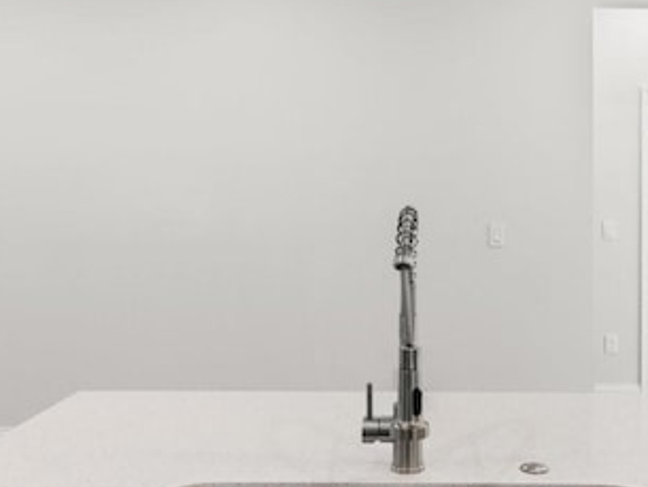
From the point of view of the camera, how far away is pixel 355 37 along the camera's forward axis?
3928mm

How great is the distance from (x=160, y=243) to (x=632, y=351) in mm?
2871

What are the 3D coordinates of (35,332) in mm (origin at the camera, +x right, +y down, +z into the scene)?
(-1410, 435, 4172)

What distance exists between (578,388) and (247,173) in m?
1.92

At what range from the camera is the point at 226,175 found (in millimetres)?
4029

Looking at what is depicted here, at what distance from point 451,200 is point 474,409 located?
97.4 inches

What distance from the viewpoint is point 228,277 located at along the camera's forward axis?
405 centimetres

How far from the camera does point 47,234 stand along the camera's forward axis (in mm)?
4139

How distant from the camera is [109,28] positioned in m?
4.07

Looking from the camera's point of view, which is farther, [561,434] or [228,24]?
[228,24]

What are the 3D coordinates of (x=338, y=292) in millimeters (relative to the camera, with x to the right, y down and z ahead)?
(79, 236, 3989)

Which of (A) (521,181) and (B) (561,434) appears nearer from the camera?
(B) (561,434)

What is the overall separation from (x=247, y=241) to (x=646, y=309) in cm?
245

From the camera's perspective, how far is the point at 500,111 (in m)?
3.86

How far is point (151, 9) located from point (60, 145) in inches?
31.6

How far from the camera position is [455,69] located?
3.88 meters

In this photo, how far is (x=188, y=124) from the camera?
13.3 ft

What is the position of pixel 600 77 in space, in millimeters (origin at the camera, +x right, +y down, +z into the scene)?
(1721, -1034, 4905)

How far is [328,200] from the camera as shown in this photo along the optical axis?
3976 mm

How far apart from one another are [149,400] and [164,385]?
8.35 ft
